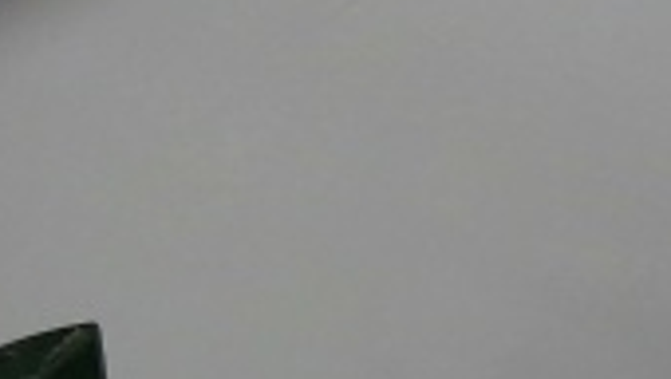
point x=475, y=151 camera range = 0.310 m.
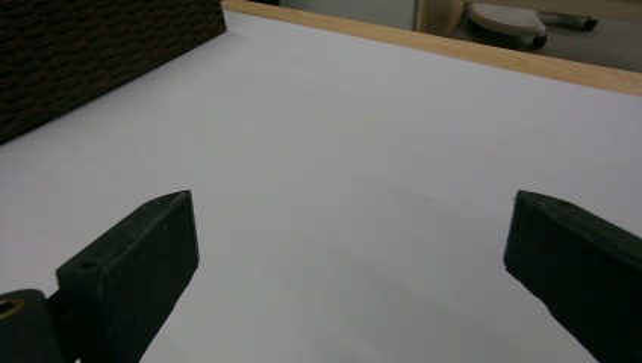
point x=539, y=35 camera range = 1.454 m.
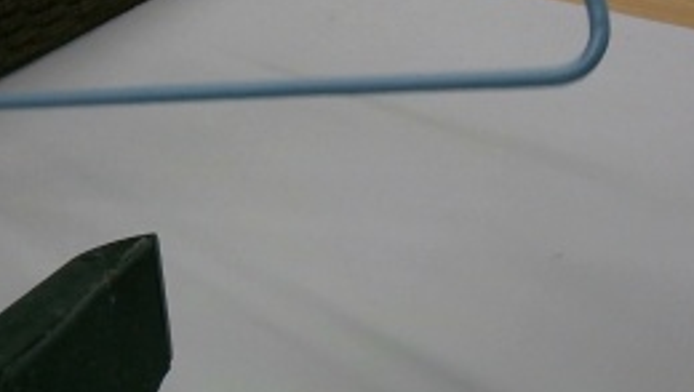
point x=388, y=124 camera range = 0.331 m.
